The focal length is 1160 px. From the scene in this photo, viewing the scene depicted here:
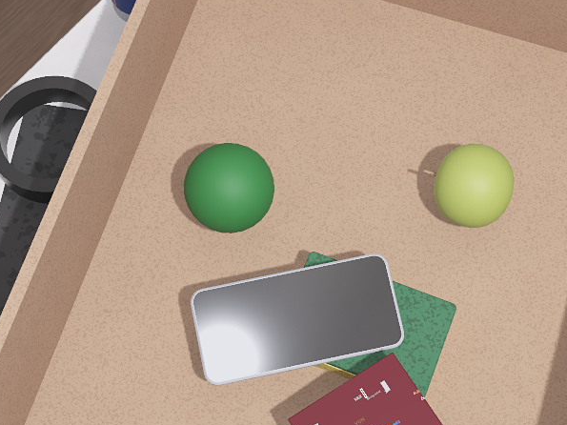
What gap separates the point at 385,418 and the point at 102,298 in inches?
9.19

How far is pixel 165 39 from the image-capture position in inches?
34.96

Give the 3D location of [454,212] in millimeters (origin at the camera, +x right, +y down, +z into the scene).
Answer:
(124, 0, 841)

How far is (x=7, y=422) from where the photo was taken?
2.571 feet

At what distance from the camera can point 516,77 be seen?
3.035ft

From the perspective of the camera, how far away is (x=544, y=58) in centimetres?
93.1

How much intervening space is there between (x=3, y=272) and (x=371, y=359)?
28.3 cm

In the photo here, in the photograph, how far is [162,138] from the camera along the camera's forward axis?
0.906m

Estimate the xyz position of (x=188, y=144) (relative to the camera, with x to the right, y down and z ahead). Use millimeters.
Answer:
(-74, -53, 904)

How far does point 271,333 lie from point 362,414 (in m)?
0.088

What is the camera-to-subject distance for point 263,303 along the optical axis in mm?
818

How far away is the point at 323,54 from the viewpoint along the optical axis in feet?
3.060

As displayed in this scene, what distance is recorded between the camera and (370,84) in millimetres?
923

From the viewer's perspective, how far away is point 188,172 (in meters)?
0.843

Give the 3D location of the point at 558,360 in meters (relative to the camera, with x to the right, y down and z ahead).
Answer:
(0.202, 0.108, 0.842)
